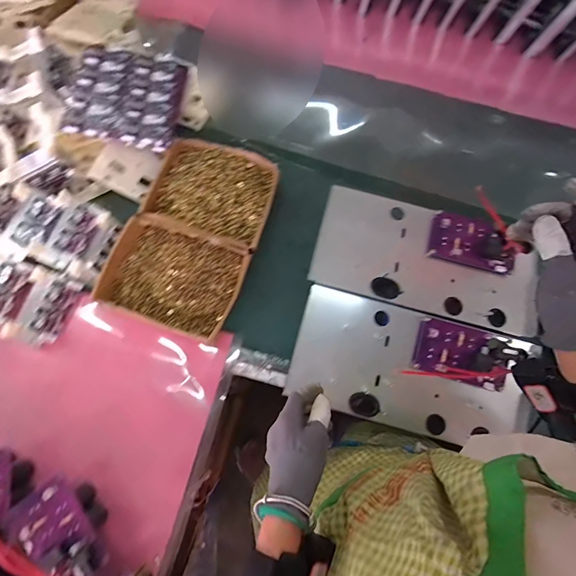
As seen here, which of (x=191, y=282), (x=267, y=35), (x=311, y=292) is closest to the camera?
(x=311, y=292)

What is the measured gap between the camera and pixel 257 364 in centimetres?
62.5

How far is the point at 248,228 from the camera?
0.650m

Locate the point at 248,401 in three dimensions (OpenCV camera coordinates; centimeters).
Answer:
(-14.7, 41.6, 130.6)

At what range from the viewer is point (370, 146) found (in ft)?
3.617

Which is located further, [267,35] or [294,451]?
[267,35]

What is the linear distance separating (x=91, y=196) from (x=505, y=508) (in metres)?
0.775

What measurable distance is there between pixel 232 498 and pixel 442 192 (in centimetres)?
117.9

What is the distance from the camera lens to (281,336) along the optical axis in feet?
2.089

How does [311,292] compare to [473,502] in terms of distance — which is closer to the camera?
[473,502]

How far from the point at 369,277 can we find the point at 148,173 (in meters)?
0.465

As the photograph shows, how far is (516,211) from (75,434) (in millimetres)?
1123

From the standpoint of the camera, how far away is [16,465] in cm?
53.1

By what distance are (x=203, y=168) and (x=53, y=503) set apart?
0.589 meters

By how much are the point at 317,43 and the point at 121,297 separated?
33.35 inches

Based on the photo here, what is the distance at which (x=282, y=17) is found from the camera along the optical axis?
949 millimetres

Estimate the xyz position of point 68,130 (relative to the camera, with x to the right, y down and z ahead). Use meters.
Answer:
(-0.387, -0.277, 0.625)

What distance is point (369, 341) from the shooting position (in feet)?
1.813

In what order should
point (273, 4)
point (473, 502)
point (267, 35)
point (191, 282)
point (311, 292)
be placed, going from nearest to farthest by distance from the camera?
point (473, 502) → point (311, 292) → point (191, 282) → point (273, 4) → point (267, 35)

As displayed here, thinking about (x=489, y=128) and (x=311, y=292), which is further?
(x=489, y=128)

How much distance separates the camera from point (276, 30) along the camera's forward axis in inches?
40.42

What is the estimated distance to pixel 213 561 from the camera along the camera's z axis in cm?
100.5

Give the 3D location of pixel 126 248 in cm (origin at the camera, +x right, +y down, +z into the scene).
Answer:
(-29.0, -7.2, 63.7)
